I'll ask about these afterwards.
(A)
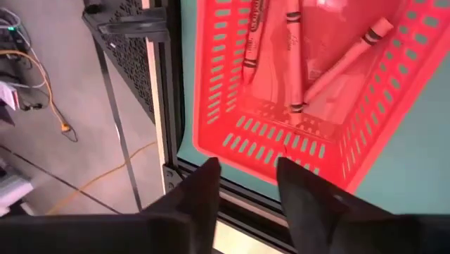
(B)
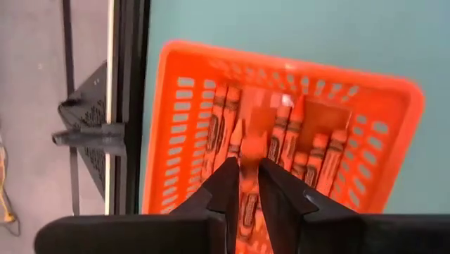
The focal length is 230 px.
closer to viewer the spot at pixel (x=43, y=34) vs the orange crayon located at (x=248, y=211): the orange crayon located at (x=248, y=211)
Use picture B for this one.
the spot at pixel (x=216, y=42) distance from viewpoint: 16.0cm
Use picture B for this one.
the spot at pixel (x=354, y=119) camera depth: 12.3cm
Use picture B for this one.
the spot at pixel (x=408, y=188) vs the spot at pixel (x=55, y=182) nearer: the spot at pixel (x=408, y=188)
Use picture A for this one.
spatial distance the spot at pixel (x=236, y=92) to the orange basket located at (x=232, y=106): 1.3cm
